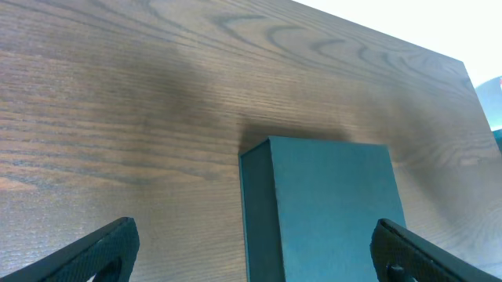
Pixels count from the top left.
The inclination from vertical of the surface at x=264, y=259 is 3°.
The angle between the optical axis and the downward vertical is 33°.
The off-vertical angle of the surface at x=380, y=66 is 90°.
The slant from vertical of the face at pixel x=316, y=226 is 90°.
